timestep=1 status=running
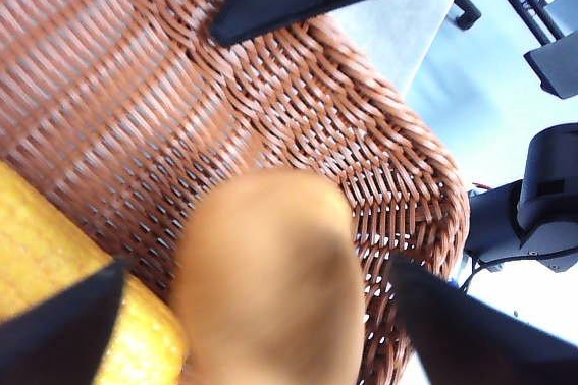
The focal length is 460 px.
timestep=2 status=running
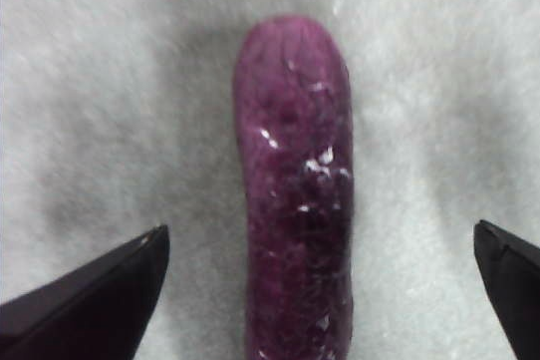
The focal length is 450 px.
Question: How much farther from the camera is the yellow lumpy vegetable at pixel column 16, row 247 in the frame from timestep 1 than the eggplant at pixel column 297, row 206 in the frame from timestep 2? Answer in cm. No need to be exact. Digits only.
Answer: 4

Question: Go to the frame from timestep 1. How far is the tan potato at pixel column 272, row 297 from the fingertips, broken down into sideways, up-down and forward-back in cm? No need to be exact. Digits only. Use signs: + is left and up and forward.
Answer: [0, -3, 3]

